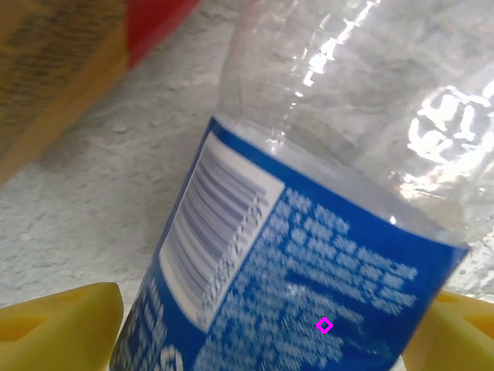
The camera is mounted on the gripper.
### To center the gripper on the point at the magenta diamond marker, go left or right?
right

